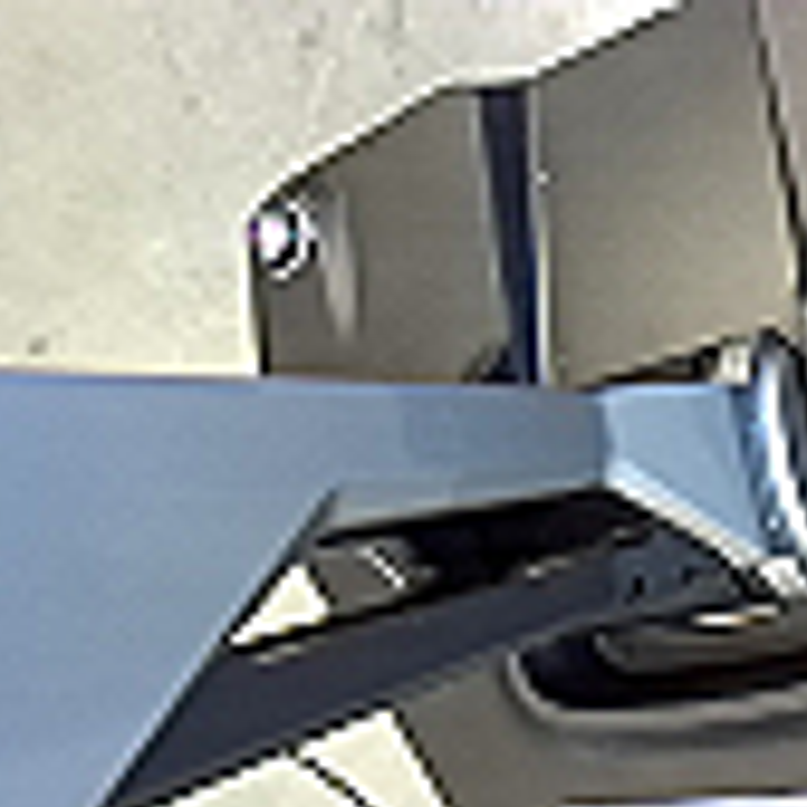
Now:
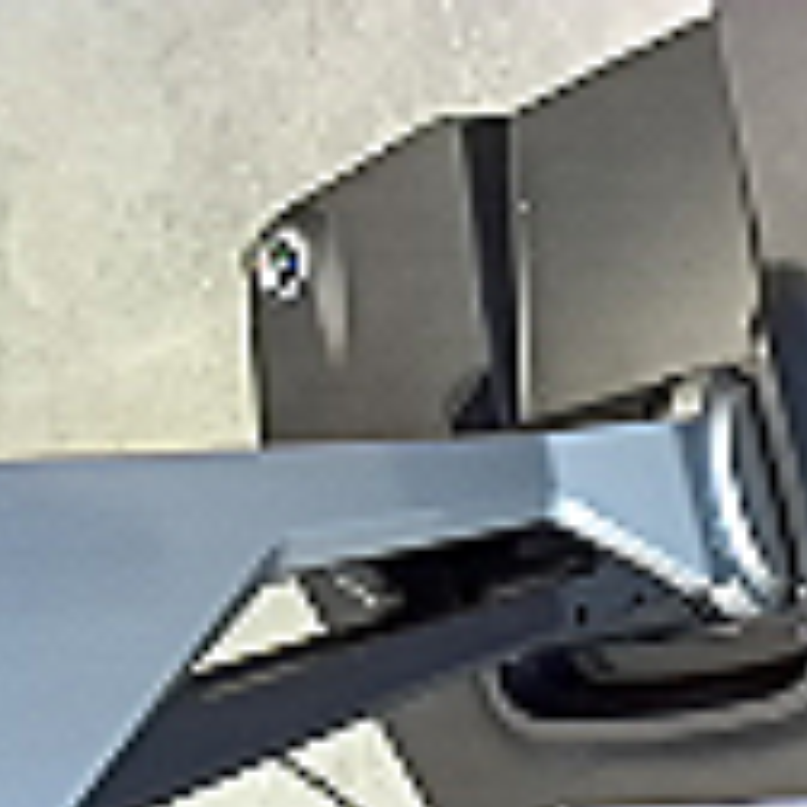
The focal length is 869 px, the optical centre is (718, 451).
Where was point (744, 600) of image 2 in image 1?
[794, 575]
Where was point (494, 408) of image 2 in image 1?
[515, 381]
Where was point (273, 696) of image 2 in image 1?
[323, 663]
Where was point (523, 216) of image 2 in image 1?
[542, 187]
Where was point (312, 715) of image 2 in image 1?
[365, 686]
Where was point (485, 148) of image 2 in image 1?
[501, 118]
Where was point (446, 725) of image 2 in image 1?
[466, 717]
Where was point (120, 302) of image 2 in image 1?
[111, 288]
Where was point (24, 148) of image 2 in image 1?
[11, 131]
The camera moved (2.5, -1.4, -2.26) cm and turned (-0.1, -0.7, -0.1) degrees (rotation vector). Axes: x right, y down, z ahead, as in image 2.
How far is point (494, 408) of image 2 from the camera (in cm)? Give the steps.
In image 1: (515, 381)
Lens distortion: small
With the camera's turn undone = (515, 381) rotated by (0.1, 0.7, 0.1) degrees = (526, 379)
Disparity in x = 526 − 494 = 32 px
Pixels from centre = 526 − 718 = -192 px
Depth = (focal length × move right − pixels from centre × move ahead) ÷ disparity = (869 × 2.5 − (-192) × (-2.26)) ÷ 32 = (2172.5 − 433.92) ÷ 32 = 1738.58 ÷ 32 = 54.3 cm
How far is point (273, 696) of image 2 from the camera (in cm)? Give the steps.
In image 1: (323, 663)
Lens distortion: small
With the camera's turn undone = (323, 663) rotated by (0.1, 0.7, 0.1) degrees = (336, 660)
Disparity in x = 336 − 273 = 63 px
Pixels from centre = 336 − 718 = -382 px
Depth = (focal length × move right − pixels from centre × move ahead) ÷ disparity = (869 × 2.5 − (-382) × (-2.26)) ÷ 63 = (2172.5 − 863.32) ÷ 63 = 1309.18 ÷ 63 = 20.8 cm
